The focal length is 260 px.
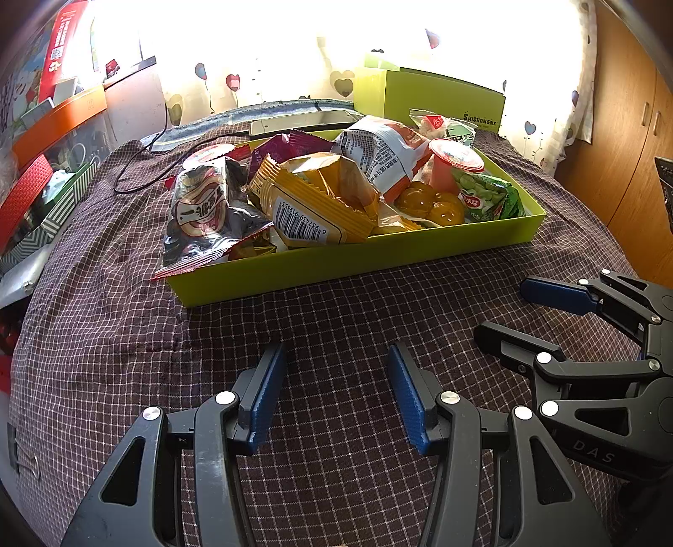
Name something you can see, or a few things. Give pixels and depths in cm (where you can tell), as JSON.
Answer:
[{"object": "snacks", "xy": [337, 189]}, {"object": "green tray", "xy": [358, 257], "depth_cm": 13.9}]

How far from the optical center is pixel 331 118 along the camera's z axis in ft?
1.122

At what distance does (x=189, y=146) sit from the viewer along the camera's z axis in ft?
0.967

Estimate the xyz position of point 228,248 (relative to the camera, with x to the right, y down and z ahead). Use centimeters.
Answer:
(-4.9, -1.6, 11.2)

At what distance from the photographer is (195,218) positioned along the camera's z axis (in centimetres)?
12.7

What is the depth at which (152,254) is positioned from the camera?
16.7 cm

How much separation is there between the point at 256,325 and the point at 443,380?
10.1 cm

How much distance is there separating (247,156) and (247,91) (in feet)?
1.538

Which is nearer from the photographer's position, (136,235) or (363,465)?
(363,465)

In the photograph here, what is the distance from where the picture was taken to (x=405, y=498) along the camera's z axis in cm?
8.0

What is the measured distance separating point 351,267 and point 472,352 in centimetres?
8.4

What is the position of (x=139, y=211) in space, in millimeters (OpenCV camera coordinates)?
(-204, -75, 207)

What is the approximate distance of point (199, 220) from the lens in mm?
127

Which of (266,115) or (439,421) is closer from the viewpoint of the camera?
(439,421)

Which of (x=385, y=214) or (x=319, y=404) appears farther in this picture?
(x=385, y=214)

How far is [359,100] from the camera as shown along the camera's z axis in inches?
15.84

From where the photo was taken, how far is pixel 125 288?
14.8 cm

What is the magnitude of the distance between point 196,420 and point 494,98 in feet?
1.919
